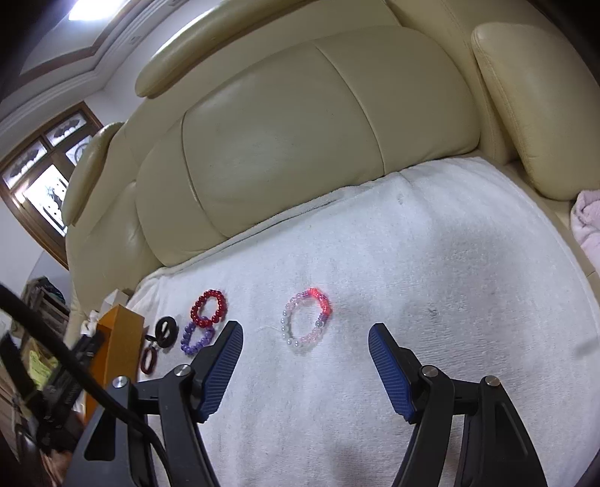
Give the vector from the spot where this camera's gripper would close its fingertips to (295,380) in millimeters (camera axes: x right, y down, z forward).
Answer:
(-8, 60, 46)

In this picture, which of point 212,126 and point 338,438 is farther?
point 212,126

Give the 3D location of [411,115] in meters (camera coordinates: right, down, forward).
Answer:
(0.137, -0.190, 0.226)

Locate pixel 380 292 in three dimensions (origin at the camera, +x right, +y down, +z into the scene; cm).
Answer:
(6.4, 2.4, 18.6)

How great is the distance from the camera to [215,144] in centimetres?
28.5

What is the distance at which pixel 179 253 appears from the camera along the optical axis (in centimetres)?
38.4

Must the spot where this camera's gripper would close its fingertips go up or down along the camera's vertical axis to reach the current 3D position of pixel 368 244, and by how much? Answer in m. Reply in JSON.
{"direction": "up", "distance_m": 0.056}

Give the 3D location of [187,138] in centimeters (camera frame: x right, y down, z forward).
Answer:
(-18.9, -20.5, 29.9)

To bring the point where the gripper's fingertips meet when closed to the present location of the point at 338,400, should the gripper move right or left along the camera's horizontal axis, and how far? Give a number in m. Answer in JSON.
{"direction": "right", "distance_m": 0.024}

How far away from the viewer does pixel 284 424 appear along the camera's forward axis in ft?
0.504

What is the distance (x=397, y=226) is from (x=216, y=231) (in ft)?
0.847

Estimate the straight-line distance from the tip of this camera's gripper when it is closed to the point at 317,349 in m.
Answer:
0.065

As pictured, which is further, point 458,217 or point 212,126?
point 212,126

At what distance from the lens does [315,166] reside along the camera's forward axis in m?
0.274

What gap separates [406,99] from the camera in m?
0.218

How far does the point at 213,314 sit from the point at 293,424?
0.560 feet

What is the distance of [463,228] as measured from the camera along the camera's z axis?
0.179 m

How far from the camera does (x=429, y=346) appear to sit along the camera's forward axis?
0.464 ft

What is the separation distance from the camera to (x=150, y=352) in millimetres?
289

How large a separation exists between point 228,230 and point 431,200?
0.913 feet

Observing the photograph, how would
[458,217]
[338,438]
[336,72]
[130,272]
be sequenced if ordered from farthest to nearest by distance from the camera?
[130,272]
[336,72]
[458,217]
[338,438]

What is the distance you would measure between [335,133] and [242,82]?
0.568ft

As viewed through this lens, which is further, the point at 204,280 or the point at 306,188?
the point at 204,280

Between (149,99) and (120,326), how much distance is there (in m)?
0.522

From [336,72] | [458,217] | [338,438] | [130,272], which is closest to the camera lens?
[338,438]

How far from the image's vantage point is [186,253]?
1.241 ft

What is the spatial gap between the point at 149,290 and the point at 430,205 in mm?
538
